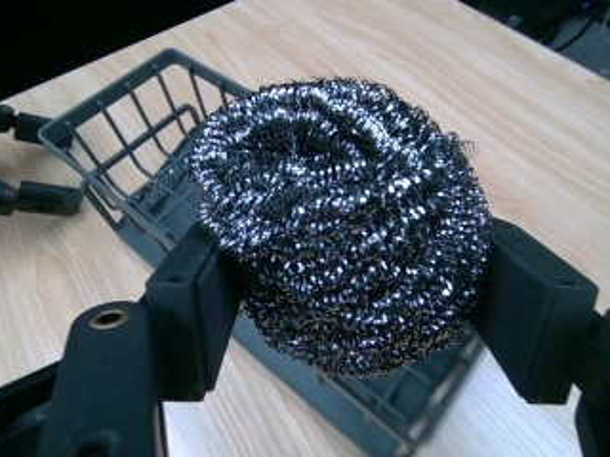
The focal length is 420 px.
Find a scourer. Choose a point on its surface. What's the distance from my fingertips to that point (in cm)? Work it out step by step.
Where the fingertips would meet: pixel (350, 252), depth ~ 11.2 cm
Scourer: pixel (344, 212), depth ~ 7.4 cm
Forward = object depth - fingertip depth = 7.4 - 11.2 = -3.8 cm
Right of the fingertips ~ -0.4 cm
Down from the fingertips ~ -0.9 cm
Total distance = sqrt(forward**2 + right**2 + down**2) = sqrt((-3.8)**2 + (-0.4)**2 + (-0.9)**2) = 3.9 cm
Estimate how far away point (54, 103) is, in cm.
38.6
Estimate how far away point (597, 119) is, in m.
0.337
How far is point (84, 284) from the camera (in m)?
0.278
